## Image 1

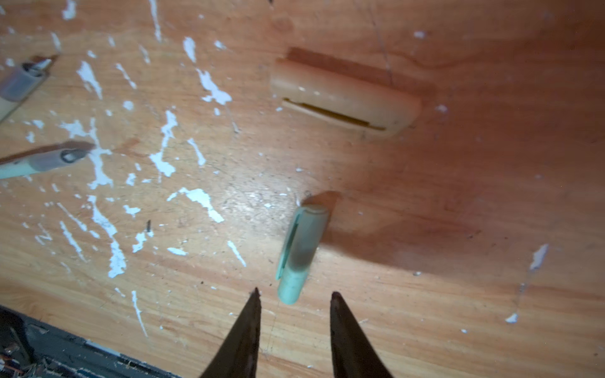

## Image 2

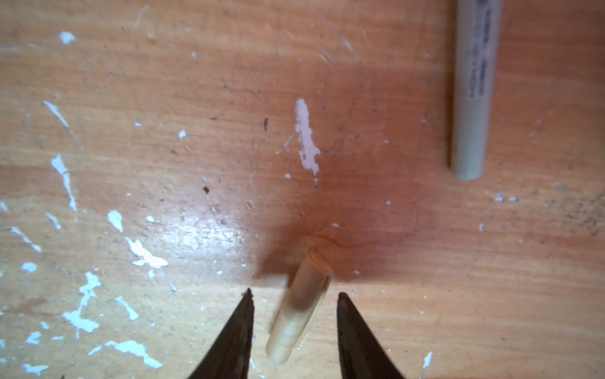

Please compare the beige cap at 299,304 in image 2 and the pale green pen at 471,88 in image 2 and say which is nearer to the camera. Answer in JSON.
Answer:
{"value": "pale green pen"}
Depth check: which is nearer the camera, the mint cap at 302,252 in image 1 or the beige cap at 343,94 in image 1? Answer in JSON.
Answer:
{"value": "beige cap"}
